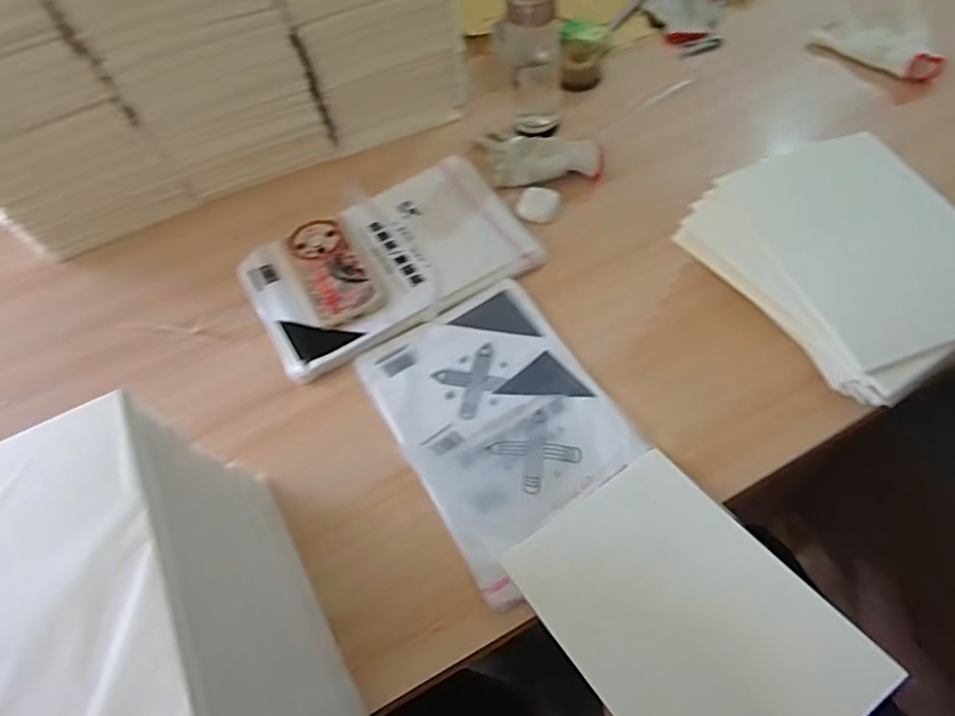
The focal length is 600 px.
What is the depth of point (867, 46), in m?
0.873
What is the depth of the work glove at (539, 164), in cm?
82.5
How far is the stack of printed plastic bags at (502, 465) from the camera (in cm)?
63.5
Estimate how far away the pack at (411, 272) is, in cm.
75.8
